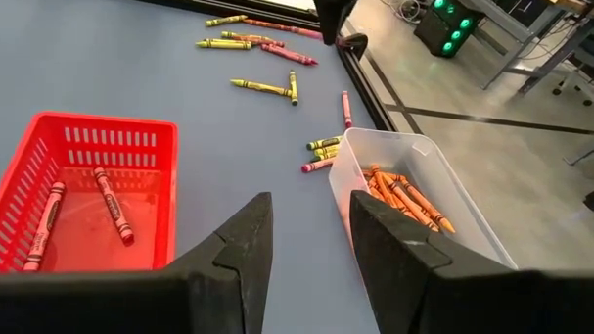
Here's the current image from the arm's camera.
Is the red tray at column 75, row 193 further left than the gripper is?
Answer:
yes
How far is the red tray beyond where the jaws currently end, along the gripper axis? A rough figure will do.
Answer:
152 mm
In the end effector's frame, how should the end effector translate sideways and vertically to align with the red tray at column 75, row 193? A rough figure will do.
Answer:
left by 192 mm / down by 75 mm
